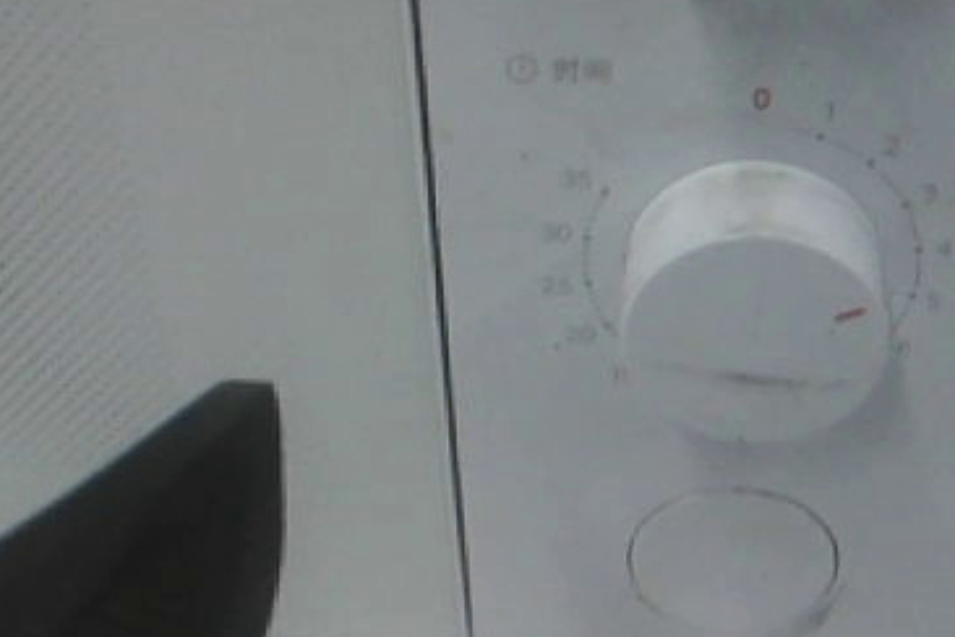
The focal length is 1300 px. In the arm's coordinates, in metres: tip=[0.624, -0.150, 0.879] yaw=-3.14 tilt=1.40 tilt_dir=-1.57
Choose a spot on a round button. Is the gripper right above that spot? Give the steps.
Round button: at (734, 557)
Where the gripper would land: below the picture
Gap right in the picture ≈ 0.015 m
Gap up in the picture ≈ 0.066 m
Picture right, in the arm's axes = (cos(yaw), sin(yaw)) = (cos(-3.14), sin(-3.14)) = (-1.000, -0.002)
Picture up, in the arm's axes = (-sin(yaw), cos(yaw)) = (0.002, -1.000)
Move = gap right × picture right + gap up × picture up = 0.015 × (-1.000, -0.002) + 0.066 × (0.002, -1.000) = (-0.015, -0.066) m
Goal = tip + move = (0.624, -0.150) + (-0.015, -0.066) = (0.609, -0.216) m
Distance to move = √((-0.015)² + (-0.066)²) = 0.068 m
Lined up (within 0.02 m)? 0.068 ≥ 0.02, so no
